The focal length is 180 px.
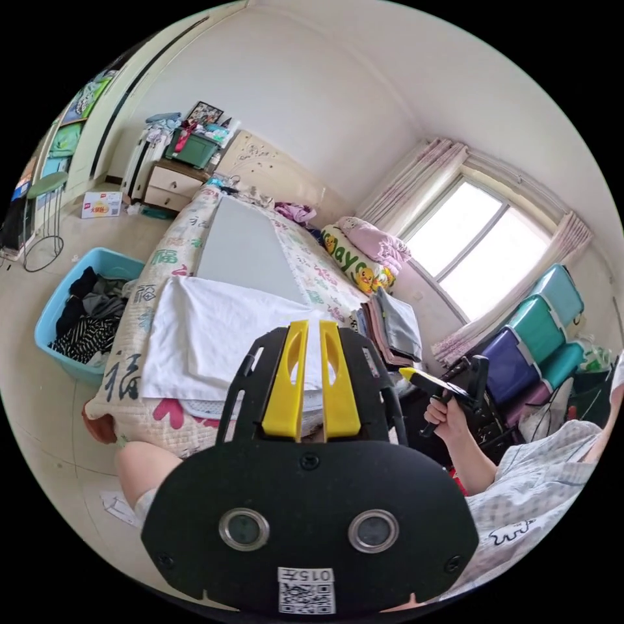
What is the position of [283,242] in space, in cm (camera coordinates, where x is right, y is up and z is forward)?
(-23.9, 58.4, 132.7)

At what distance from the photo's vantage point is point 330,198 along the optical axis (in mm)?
2367

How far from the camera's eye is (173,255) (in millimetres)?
522

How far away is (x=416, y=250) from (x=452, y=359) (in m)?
1.55

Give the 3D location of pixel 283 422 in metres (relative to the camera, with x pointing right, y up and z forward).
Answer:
(-0.011, -0.040, 0.062)

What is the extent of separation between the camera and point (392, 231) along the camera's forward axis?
6.867 ft

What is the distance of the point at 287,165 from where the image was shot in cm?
180.5

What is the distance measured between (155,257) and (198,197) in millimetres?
900

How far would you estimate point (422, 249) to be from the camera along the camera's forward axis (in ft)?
6.89

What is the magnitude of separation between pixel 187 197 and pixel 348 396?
2.07m

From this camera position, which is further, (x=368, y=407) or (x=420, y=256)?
(x=420, y=256)

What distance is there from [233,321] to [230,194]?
63.03 inches

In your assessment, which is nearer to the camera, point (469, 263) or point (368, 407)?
point (368, 407)

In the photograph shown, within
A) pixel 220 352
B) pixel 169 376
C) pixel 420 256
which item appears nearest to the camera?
pixel 169 376

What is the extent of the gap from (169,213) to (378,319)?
2100 mm

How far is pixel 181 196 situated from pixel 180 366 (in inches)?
72.06

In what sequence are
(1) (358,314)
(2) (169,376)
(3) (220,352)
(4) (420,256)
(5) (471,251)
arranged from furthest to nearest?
(4) (420,256) → (5) (471,251) → (1) (358,314) → (3) (220,352) → (2) (169,376)

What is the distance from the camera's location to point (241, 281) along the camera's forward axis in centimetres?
64.3

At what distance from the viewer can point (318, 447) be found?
0.05 metres

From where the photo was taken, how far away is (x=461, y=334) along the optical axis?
130.6 centimetres

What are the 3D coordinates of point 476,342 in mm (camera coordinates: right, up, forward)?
(1375, -206, 1170)

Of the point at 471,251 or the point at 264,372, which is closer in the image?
the point at 264,372

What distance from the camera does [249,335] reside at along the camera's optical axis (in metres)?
0.49
